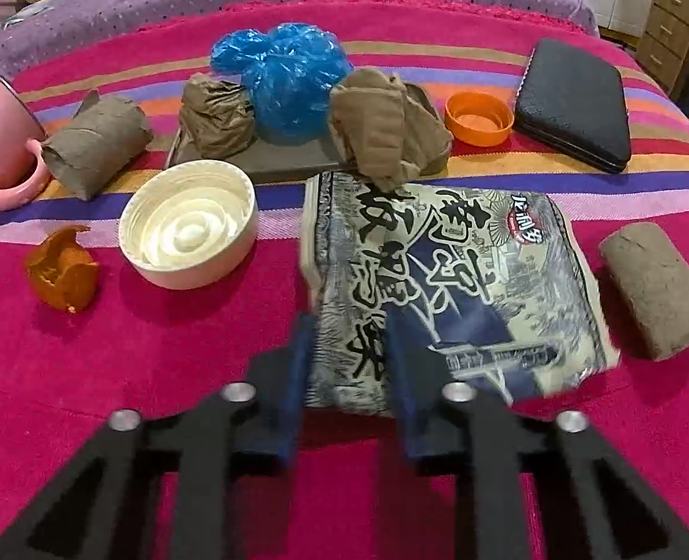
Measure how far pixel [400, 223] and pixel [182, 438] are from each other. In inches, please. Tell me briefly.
The straight-line distance between pixel [400, 223] and pixel [182, 438] is 3.9 inches.

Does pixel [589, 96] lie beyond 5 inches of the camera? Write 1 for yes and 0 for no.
1

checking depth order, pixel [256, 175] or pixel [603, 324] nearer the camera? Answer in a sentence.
Looking at pixel [256, 175] and pixel [603, 324], what sits nearer the lens is pixel [603, 324].

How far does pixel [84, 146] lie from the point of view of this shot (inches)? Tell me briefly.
The photo places pixel [84, 146] at a depth of 5.8 inches.

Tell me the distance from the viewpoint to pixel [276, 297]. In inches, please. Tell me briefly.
The camera sees pixel [276, 297] at a depth of 5.4 inches.

